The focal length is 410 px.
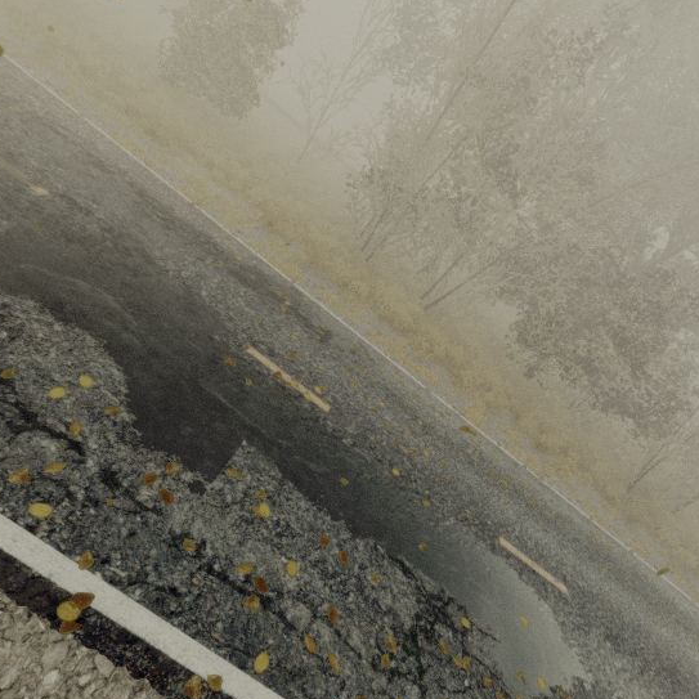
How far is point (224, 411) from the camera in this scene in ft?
15.9

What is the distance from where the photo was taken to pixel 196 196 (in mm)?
9751

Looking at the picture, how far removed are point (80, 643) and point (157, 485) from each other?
4.07 feet

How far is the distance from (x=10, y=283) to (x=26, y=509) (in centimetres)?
256

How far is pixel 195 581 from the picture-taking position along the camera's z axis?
3.31 metres

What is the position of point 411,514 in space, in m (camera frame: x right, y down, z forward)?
(0.86, 2.28, 5.59)

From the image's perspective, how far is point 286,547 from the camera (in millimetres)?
4035

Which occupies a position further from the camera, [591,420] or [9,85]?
[591,420]

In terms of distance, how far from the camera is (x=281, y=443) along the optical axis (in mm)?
5047

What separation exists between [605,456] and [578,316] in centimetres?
550

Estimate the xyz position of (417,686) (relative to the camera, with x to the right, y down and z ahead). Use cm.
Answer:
(65, 322, 380)

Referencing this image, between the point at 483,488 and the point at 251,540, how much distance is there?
16.5ft

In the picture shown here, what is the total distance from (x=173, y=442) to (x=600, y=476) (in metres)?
13.7

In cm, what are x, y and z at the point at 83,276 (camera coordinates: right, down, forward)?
(-325, -88, 508)

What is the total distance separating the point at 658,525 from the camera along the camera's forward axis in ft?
44.3

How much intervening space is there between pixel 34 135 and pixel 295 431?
256 inches

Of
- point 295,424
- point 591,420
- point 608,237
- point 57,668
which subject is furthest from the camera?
point 591,420

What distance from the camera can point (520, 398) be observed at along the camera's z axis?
14.3m

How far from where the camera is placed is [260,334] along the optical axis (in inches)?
262

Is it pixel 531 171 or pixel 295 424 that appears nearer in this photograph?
pixel 295 424

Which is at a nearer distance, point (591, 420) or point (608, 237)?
point (608, 237)

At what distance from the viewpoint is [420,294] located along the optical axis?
16.6 meters

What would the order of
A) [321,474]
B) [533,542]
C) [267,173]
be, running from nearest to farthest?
1. [321,474]
2. [533,542]
3. [267,173]
